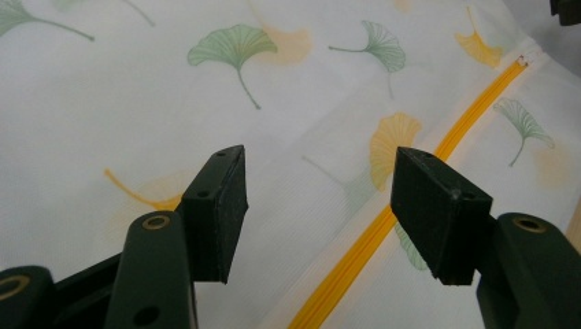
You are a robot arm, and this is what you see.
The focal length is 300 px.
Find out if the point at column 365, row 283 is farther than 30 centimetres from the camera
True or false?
false

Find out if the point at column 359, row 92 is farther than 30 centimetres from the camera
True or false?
false

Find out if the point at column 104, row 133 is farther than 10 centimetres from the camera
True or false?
true

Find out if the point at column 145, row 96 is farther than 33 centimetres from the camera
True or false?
false

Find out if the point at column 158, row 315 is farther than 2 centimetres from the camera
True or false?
true

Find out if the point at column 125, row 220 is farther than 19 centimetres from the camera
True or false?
false

